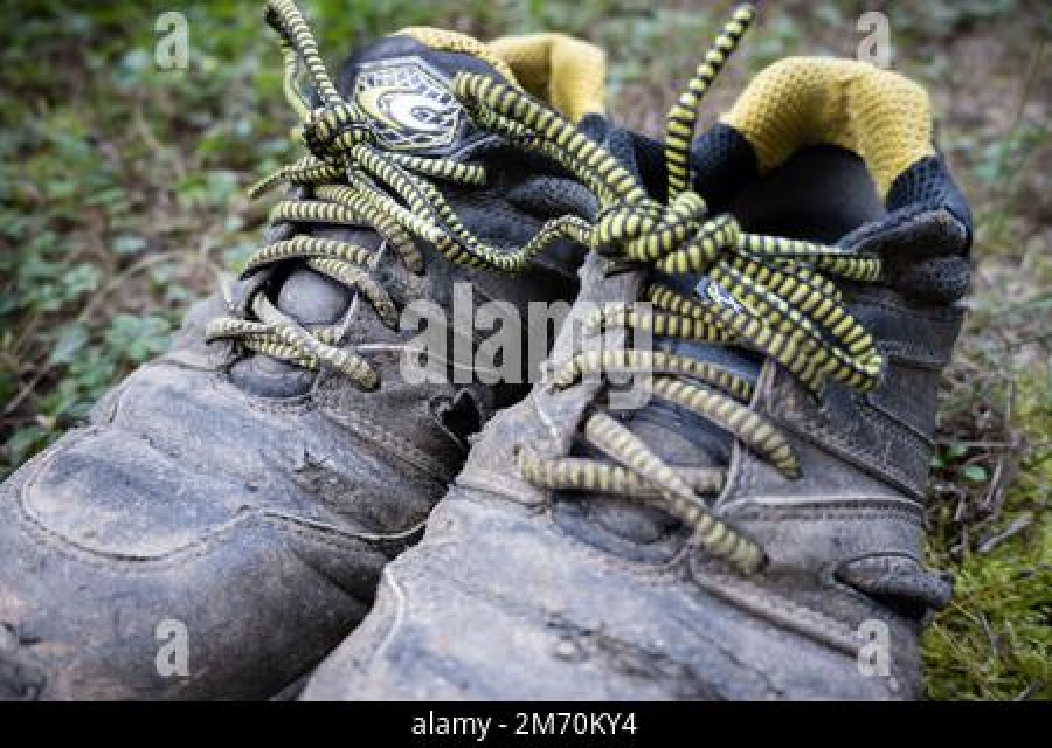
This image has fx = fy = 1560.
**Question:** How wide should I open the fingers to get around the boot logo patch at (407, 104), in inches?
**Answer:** I'd say 1.5in.

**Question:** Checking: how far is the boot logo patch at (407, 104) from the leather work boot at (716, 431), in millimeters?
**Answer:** About 163mm, straight-line.

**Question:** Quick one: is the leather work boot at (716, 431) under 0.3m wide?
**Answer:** yes

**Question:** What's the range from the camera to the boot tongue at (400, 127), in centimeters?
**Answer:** I'd say 51.5cm.

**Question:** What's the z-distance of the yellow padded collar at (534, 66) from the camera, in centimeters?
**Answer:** Looks like 56.7cm.

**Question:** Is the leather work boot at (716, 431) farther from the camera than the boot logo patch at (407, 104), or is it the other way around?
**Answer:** The boot logo patch sits farther back.

